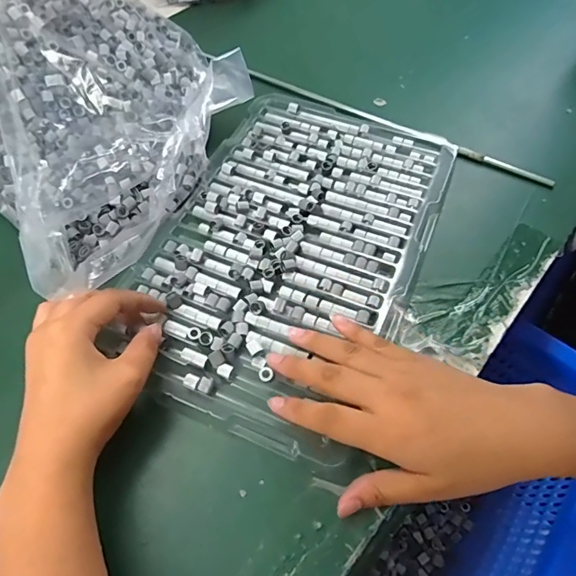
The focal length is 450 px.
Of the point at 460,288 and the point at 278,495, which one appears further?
the point at 460,288

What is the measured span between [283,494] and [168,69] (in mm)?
363

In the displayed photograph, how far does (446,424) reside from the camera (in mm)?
235

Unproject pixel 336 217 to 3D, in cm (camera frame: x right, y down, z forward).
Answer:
(4.0, -5.7, 36.9)

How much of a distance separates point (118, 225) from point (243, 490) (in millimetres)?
220

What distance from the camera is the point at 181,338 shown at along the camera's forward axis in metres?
0.309

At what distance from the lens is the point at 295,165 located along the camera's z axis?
0.400 meters

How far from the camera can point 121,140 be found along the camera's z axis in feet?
1.277

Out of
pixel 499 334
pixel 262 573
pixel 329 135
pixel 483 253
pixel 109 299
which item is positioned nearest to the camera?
pixel 262 573

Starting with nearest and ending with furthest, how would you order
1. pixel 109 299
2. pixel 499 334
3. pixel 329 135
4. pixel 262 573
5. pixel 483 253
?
pixel 262 573
pixel 109 299
pixel 499 334
pixel 483 253
pixel 329 135

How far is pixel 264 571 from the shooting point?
245 millimetres

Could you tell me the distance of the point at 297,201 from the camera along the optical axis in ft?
1.246

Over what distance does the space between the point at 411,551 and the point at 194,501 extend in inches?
9.62

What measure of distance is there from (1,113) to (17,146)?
31mm

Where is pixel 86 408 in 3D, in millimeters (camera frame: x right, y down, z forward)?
(-105, 62, 235)

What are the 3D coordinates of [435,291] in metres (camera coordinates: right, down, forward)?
(0.110, 0.003, 0.340)

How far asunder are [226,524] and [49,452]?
0.104 meters

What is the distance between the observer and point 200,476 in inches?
10.74

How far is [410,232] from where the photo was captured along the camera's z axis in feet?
1.161

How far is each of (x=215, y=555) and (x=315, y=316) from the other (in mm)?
156

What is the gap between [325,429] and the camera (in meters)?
0.254

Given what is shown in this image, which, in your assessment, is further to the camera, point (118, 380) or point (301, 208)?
point (301, 208)

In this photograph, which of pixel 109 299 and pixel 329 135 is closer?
pixel 109 299
